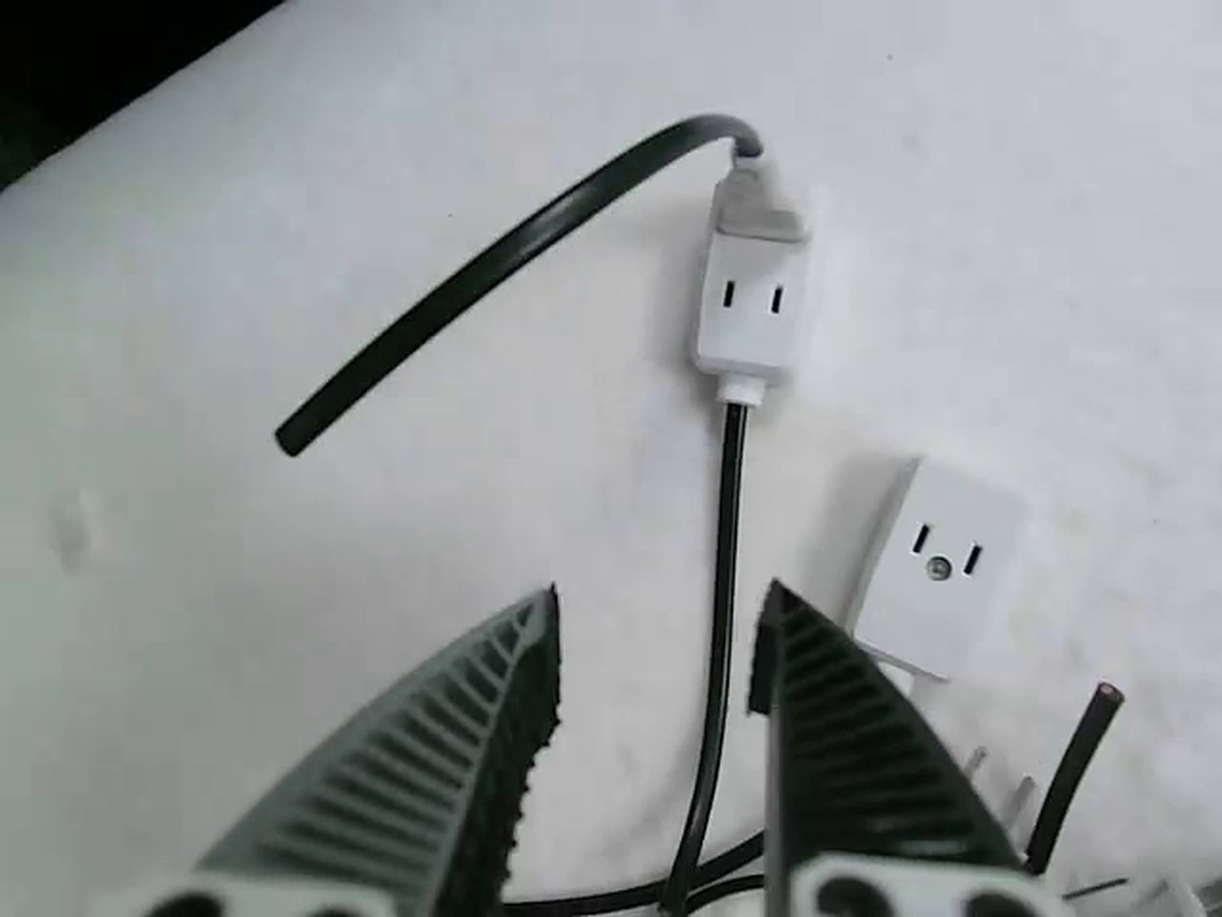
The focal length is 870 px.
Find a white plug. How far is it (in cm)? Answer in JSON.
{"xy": [944, 545], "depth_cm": 19.1}
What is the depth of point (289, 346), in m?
0.216
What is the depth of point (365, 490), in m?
0.214
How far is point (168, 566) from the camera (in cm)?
22.4
